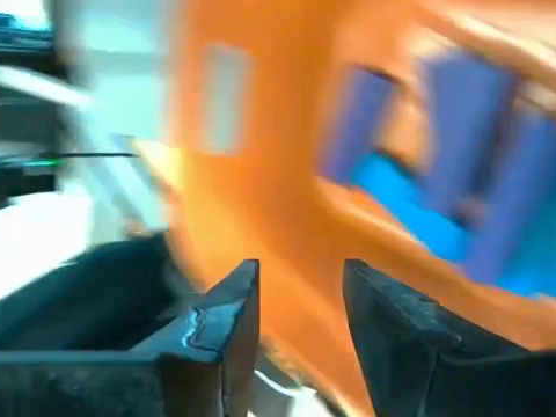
<question>Measure the spot at (410, 42) to the spot at (541, 178), straight line. Give it in cm.</question>
<answer>10.4 cm</answer>
<question>Estimate the camera's range to the spot at (541, 178). Give it in cm.</question>
<answer>17.2 cm</answer>
<question>Can you tell if the spot at (188, 368) is closer to the camera than the spot at (410, 42)?</question>
<answer>yes</answer>
<question>What's the distance from my viewpoint to the spot at (472, 86) (cm)?</question>
<answer>19.5 cm</answer>
<question>The spot at (543, 254) or the spot at (136, 30): which one is nearer the camera?</question>
<answer>the spot at (543, 254)</answer>
